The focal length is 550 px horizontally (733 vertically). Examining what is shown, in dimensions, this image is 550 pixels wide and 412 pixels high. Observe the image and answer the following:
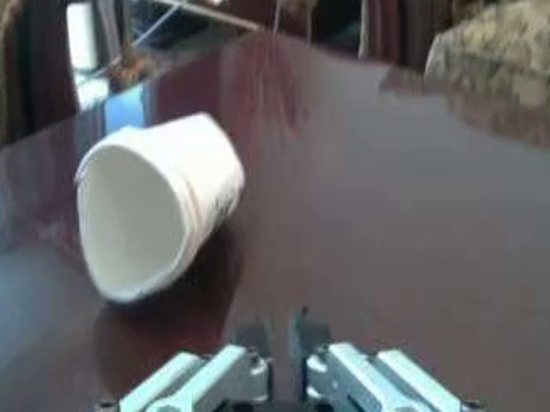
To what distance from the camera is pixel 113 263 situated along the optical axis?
1.005ft

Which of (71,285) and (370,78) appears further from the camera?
(370,78)

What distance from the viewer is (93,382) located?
28.9cm

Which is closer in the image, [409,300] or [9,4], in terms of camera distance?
[409,300]

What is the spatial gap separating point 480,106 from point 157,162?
40.4 cm

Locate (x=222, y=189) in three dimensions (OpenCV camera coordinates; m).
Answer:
(-0.032, -0.008, 0.335)

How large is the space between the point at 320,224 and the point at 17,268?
0.691 feet

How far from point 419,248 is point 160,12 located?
139.2 cm

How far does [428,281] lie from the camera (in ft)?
1.20

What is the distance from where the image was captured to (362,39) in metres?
1.15

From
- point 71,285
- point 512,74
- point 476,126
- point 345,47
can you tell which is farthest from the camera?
point 345,47

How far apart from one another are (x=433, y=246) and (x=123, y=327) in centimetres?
21.4

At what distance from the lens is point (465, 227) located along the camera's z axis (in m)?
0.41

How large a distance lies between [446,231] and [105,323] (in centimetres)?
24.3

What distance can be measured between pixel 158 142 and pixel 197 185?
2.8 centimetres

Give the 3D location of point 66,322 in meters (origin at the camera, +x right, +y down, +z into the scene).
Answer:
(-0.123, 0.051, 0.320)

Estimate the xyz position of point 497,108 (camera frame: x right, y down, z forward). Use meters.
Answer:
(0.228, -0.076, 0.573)

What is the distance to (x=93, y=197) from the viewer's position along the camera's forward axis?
0.30 metres

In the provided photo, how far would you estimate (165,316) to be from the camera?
326mm

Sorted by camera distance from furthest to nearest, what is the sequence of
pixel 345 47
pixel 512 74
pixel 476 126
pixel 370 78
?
pixel 345 47, pixel 512 74, pixel 370 78, pixel 476 126

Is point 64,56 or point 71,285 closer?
point 71,285

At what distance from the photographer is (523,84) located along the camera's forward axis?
909mm

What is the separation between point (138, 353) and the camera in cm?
30.4
